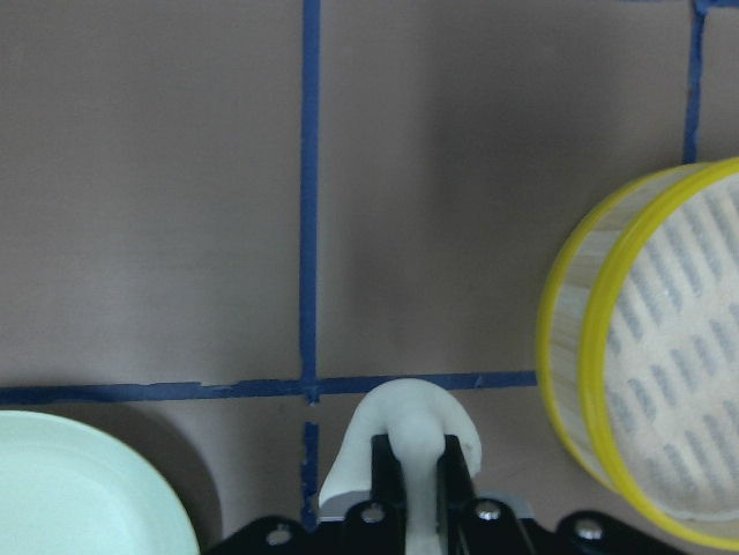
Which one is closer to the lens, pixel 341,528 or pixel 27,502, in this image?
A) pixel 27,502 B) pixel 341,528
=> B
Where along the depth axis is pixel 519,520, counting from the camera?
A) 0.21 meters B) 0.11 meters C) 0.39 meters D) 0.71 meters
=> B
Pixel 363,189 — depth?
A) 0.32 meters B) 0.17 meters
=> A
